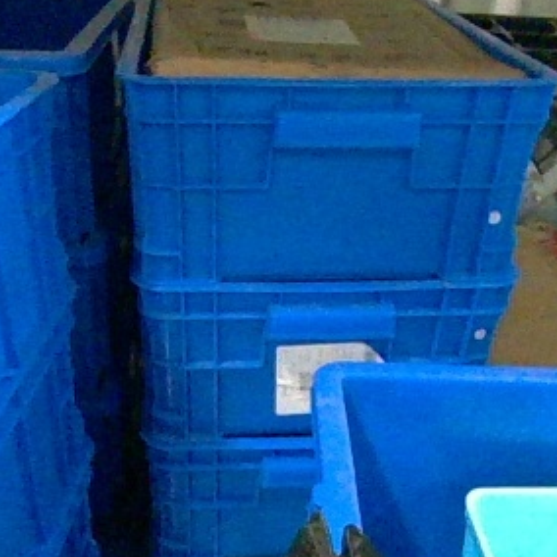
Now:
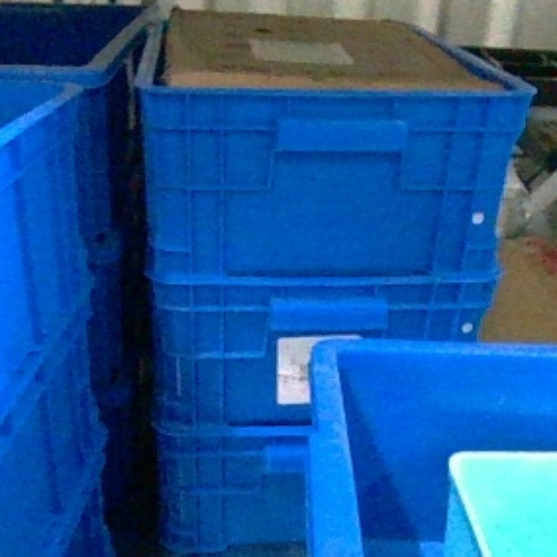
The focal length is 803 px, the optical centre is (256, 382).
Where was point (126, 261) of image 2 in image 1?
[113, 261]
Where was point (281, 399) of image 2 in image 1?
[280, 409]
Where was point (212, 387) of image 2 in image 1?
[206, 398]
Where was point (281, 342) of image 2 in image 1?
[279, 350]
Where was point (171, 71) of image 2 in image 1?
[158, 56]
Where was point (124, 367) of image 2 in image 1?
[111, 374]
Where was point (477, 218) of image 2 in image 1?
[494, 218]
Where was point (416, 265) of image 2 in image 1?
[427, 269]
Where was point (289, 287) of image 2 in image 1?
[288, 293]
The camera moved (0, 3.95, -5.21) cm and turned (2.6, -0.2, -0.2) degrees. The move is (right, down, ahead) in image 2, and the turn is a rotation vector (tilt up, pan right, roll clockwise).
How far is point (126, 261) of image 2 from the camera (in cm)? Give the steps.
Match in image 1: (113, 261)
Lens distortion: small
Without the rotation = (113, 261) rotated by (-2.6, 0.2, 0.2) degrees = (117, 298)
Shift in y = 298 - 261 = 37 px
Pixels from centre = 298 - 382 = -84 px
Depth = (focal length · move down - pixels from centre · move ahead) / shift = (803 · 3.95 - (-84) · (-5.21)) / 37 = (3171.85 - 437.64) / 37 = 2734.21 / 37 = 73.9 cm
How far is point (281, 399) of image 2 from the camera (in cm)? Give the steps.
Match in image 1: (280, 409)
Lens distortion: small
Without the rotation = (280, 409) rotated by (-2.6, 0.2, 0.2) degrees = (283, 446)
Shift in y = 446 - 399 = 47 px
Pixels from centre = 446 - 382 = 64 px
Depth = (focal length · move down - pixels from centre · move ahead) / shift = (803 · 3.95 - 64 · (-5.21)) / 47 = (3171.85 - (-333.44)) / 47 = 3505.29 / 47 = 74.6 cm
